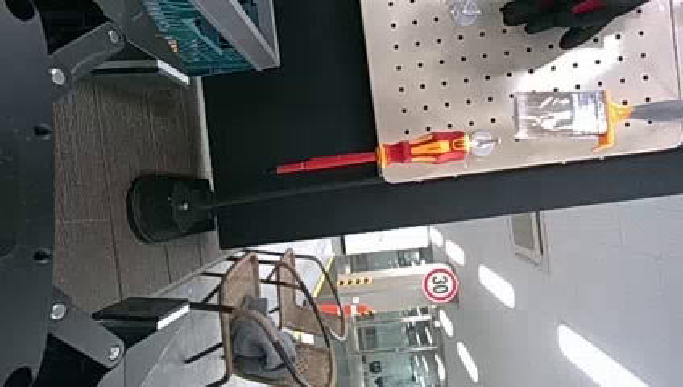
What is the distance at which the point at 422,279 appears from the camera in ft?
11.369

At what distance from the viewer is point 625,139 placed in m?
0.442

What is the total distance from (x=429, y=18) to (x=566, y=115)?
0.219 meters

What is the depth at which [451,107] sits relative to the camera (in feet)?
1.551

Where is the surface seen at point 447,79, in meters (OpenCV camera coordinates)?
(0.135, -0.152, 0.472)

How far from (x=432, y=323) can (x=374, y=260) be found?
87.3cm

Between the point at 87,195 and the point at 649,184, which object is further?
the point at 649,184

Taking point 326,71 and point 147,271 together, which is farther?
point 326,71

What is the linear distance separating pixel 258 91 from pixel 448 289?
10.894ft

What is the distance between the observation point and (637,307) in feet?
6.181

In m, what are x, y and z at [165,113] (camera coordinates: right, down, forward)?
(-0.255, -0.109, 0.487)

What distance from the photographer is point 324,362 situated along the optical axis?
152.6cm

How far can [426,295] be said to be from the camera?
11.384 feet

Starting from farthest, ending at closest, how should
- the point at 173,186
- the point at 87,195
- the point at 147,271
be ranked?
the point at 173,186
the point at 147,271
the point at 87,195

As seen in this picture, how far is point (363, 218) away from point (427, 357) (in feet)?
11.866

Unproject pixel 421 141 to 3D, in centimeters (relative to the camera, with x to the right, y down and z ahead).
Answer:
(8.0, -5.5, 37.6)

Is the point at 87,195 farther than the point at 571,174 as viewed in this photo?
No

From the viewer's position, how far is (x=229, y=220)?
0.527m

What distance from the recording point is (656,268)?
181.6 centimetres

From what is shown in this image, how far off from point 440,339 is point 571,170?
11.614 feet

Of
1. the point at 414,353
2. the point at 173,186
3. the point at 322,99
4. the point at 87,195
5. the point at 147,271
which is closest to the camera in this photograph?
the point at 87,195

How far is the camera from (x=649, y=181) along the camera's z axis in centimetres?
47.8

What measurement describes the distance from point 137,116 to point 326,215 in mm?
275
